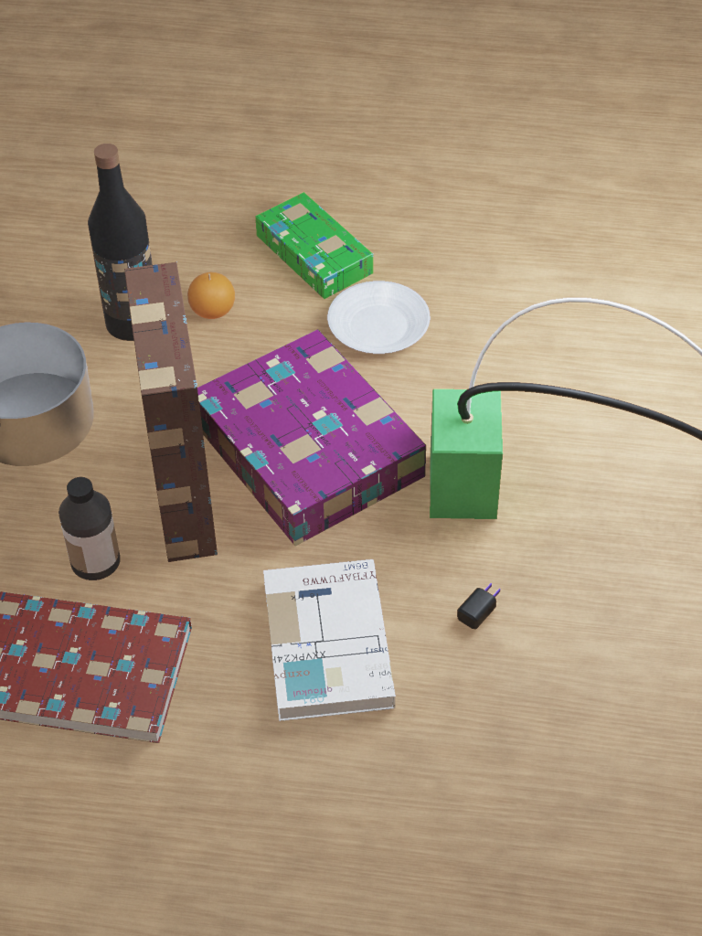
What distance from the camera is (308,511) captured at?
79.07 inches

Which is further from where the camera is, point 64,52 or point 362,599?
point 64,52

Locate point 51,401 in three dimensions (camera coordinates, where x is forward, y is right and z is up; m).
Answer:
(2.199, -0.399, 0.088)

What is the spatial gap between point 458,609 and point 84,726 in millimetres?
455

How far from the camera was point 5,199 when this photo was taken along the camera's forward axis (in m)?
2.468

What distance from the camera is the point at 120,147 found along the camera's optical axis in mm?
2544

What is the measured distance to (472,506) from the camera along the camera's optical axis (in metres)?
2.047

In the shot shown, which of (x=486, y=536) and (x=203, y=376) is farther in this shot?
(x=203, y=376)

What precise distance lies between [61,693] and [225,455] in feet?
1.309

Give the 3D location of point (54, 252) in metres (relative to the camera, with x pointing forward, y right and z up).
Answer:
(2.392, -0.430, 0.312)

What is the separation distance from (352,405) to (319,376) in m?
0.067

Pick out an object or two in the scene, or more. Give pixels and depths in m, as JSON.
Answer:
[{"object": "box", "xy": [309, 436], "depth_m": 2.075}, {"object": "book", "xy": [89, 665], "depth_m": 1.907}]

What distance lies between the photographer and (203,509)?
1964 millimetres

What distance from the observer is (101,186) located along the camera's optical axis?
209.8 cm

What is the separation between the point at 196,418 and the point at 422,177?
805mm

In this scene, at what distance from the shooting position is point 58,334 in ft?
7.096

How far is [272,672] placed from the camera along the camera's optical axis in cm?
192.5

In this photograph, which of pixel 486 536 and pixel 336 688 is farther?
pixel 486 536
